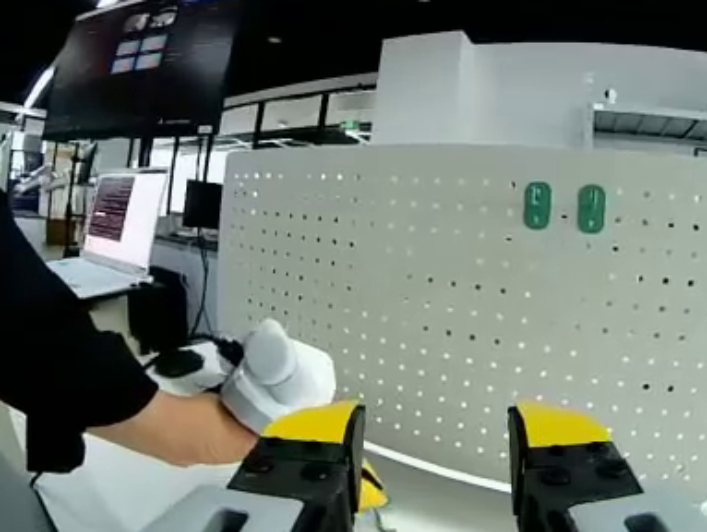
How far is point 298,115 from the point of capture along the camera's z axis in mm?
4478

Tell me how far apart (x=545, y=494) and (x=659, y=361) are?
1.045ft

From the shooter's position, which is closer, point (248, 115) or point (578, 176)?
point (578, 176)

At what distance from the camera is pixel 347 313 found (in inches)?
18.19

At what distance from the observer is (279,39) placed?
10.903 feet

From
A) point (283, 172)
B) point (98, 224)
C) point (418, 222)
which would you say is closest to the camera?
point (418, 222)

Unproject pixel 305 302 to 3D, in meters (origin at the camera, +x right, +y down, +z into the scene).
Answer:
(-0.062, 0.047, 0.501)

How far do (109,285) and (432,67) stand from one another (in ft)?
9.195

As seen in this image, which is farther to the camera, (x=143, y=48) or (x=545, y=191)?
(x=143, y=48)

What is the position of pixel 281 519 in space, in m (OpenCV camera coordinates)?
(-0.014, 0.043, 0.056)

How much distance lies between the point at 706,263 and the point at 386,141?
2883mm

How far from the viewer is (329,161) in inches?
18.34

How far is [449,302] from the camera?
1.271 ft

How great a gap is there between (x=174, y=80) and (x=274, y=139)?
4237 millimetres

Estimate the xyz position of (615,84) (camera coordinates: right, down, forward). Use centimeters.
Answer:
(184.1, -128.8, 211.6)

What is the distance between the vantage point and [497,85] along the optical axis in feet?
8.636

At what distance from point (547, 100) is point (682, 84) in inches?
42.60

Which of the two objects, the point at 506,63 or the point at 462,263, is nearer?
the point at 462,263

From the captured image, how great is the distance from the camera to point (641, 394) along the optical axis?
0.918ft

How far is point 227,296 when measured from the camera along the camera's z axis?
1.972 feet

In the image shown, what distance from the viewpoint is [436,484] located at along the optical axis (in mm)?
386

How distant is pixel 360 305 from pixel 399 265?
0.231 ft

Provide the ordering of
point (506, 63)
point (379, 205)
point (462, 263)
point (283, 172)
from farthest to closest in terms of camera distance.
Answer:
point (506, 63)
point (283, 172)
point (379, 205)
point (462, 263)
